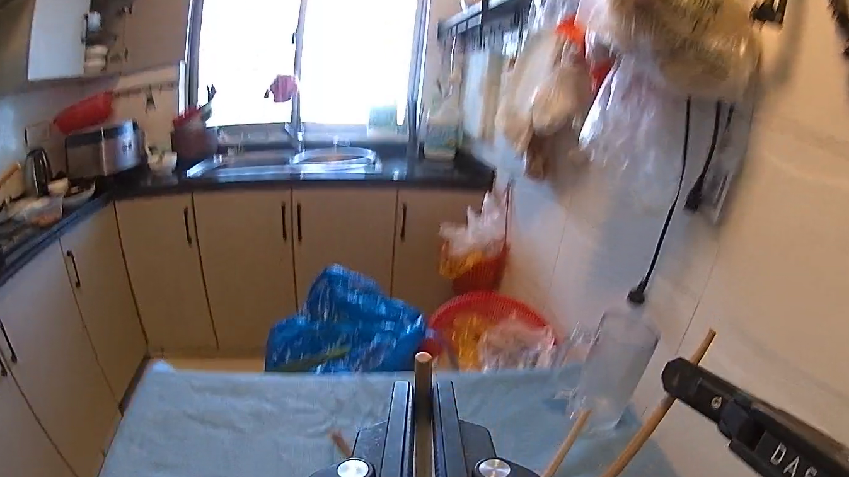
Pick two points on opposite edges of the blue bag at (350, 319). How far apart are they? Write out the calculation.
Physical span ≈ 29.2 cm
Opposite edges: (286, 319), (424, 319)
Apparent span = 424 − 286 = 138 px
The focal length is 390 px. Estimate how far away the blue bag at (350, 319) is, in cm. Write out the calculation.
Distance from the camera = focal length × physical span ÷ apparent span = 390 × 29.2 ÷ 138 = 82.5 cm
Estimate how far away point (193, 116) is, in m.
1.30
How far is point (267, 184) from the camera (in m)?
1.22
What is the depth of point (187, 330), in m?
1.42
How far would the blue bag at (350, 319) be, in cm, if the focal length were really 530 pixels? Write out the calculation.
Distance from the camera = focal length × physical span ÷ apparent span = 530 × 29.2 ÷ 138 = 112.1 cm
